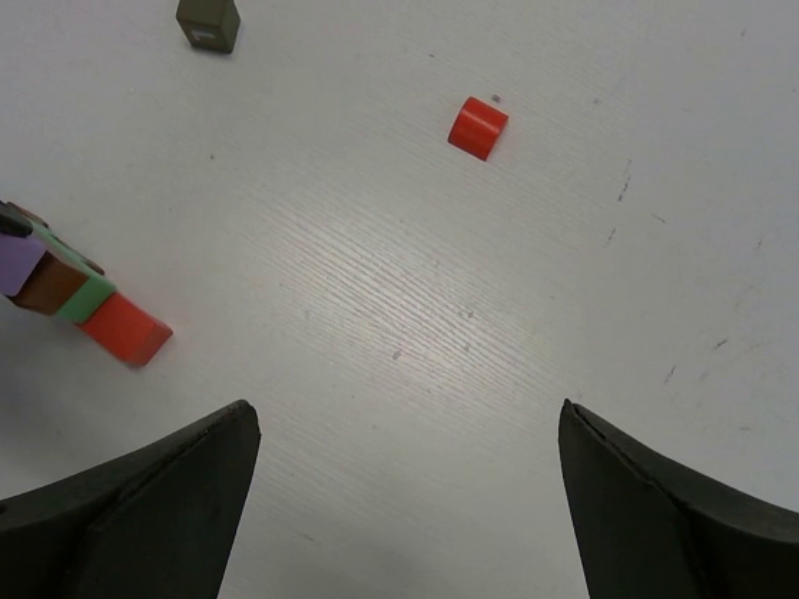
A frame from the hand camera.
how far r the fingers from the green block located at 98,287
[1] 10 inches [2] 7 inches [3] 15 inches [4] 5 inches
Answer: 1
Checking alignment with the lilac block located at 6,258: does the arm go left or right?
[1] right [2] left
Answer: 2
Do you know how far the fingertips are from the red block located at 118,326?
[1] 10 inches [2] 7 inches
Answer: 1
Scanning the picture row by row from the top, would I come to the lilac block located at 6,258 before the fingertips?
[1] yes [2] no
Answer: 1
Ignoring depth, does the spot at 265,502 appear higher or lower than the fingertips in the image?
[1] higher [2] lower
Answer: 2
